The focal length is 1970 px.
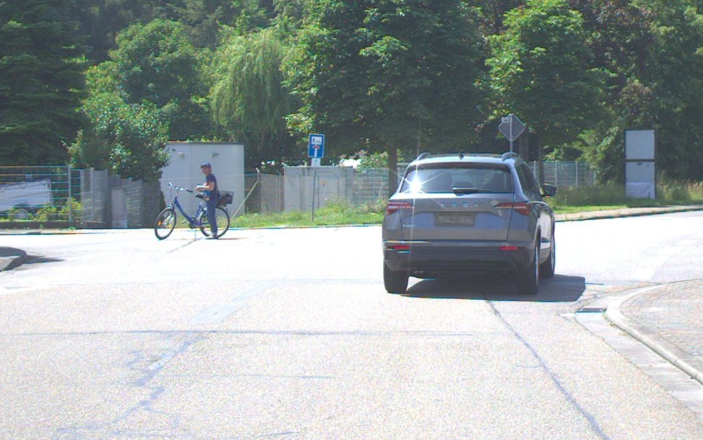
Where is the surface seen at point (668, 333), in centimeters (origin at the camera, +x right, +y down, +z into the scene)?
(278, 98, 1721)

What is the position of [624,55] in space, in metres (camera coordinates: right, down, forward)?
(9.56, -5.71, 68.71)

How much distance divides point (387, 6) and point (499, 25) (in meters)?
14.1

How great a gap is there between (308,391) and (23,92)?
153 feet

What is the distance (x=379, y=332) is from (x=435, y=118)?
42.6m

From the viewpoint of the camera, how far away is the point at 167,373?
46.4 feet

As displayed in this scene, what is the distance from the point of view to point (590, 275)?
2516 centimetres

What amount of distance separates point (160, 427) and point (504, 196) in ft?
34.7

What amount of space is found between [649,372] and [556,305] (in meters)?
6.17

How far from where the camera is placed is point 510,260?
70.5ft

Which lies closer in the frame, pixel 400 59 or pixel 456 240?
pixel 456 240

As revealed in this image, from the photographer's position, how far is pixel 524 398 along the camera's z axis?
12854 millimetres

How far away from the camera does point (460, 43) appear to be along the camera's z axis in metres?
60.8

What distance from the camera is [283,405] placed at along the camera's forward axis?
12.4 metres

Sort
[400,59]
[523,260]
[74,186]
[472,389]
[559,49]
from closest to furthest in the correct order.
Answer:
[472,389], [523,260], [74,186], [400,59], [559,49]

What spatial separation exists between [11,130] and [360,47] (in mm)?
11214

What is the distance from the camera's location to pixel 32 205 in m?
50.5

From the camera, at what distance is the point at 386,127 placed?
2406 inches

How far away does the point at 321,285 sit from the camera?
2377 centimetres

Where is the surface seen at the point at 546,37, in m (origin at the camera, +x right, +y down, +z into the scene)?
(6.48, -6.02, 65.29)

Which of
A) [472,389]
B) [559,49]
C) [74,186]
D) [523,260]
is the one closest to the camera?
[472,389]

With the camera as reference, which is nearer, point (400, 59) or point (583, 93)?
point (400, 59)

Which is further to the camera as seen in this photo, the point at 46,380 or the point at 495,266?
the point at 495,266
